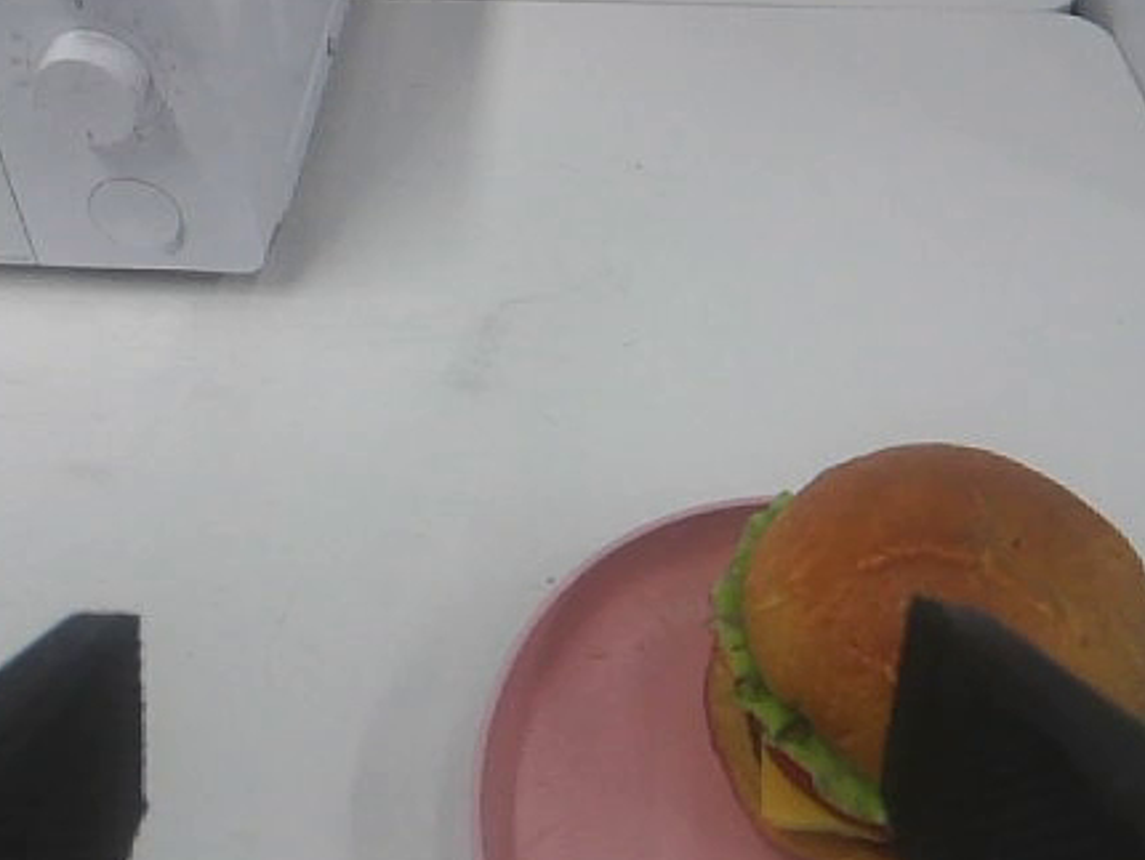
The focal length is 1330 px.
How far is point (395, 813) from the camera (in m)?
0.395
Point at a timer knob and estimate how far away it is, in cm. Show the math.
Position in the image: (94, 78)
Edge pixels: (66, 132), (119, 40)
Size in pixels = √((119 - 66)² + (132 - 40)²) = 106 px
Physical size ≈ 3.8 cm
Distance from the camera = focal length · physical size / size in pixels = 1330 · 3.8 / 106 = 47.7 cm
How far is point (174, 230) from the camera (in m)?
0.525
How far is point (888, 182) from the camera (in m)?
0.609
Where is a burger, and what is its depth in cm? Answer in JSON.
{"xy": [951, 523], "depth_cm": 33.7}
